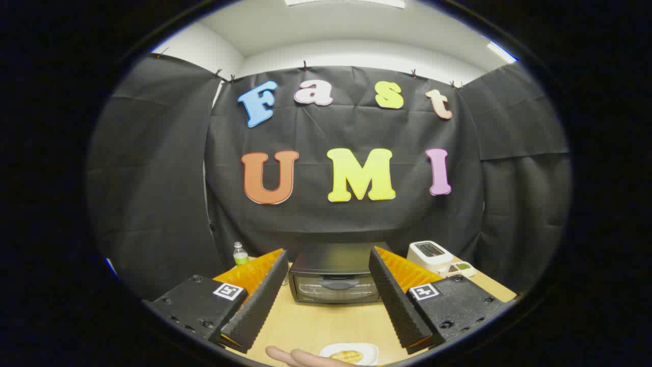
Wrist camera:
distance from camera to the white pop-up toaster seen at (430, 255)? I need it in inches. Return JSON. Answer: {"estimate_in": 18.4}
Could you estimate how much farther the green label seen at (240, 254) is from the camera than the black toaster oven seen at (334, 279)? I need it in inches. Return JSON. Answer: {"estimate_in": 5.1}
Please verify whether the lens is less than 22 inches from the spot at pixel (428, 214). Return JSON. Answer: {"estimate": false}
Looking at this photo, what's the depth of the spot at pixel (270, 112)? I need it in inches. Return JSON. Answer: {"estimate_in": 32.8}
For the log: distance between the green label seen at (240, 254) and the black toaster oven seen at (334, 279)? I need it in inches. Return JSON. Answer: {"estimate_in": 14.9}
If I'm looking through this camera, how far away is the spot at pixel (355, 221)? I need it in inches. Return JSON. Answer: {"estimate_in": 31.1}
How much distance separates the camera from the spot at pixel (208, 222)? I need it in inches. Return JSON. Answer: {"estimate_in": 29.0}
15 inches — is the spot at pixel (379, 179) closer than that to the camera? Return JSON. Answer: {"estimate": false}
